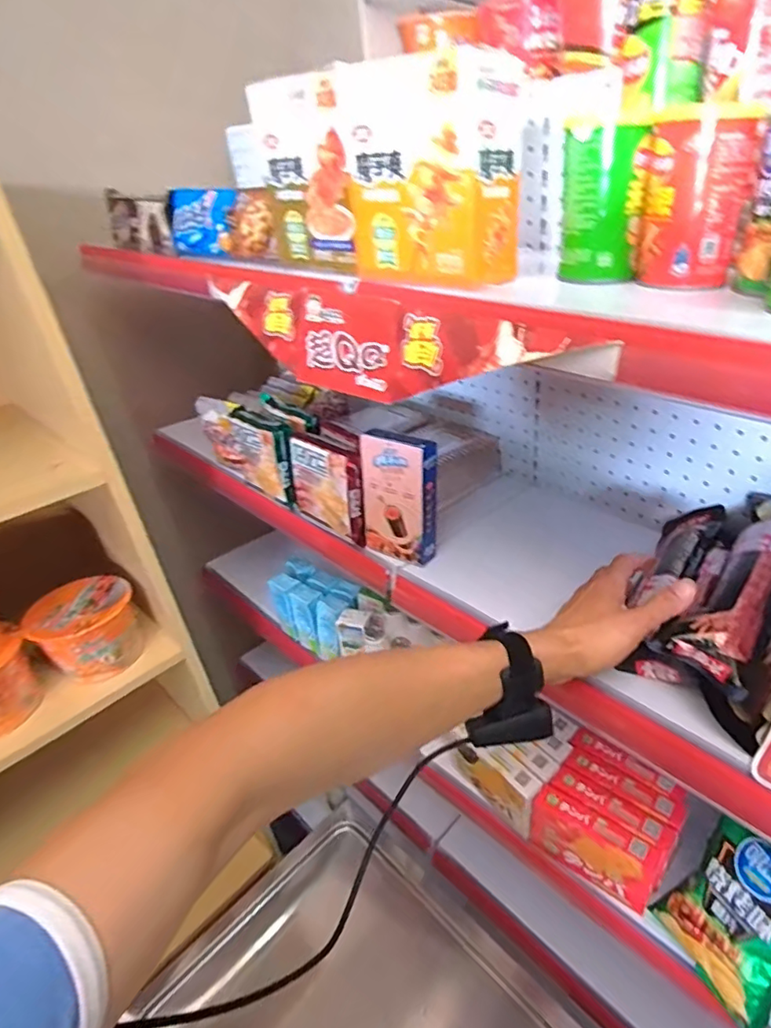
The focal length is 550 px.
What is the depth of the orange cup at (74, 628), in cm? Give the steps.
Edge pixels: (18, 630), (144, 630)
Physical span ≈ 18.6 cm
Apparent span = 144 - 18 = 126 px
Distance = focal length · physical span / apparent span = 550 · 18.6 / 126 = 81.2 cm
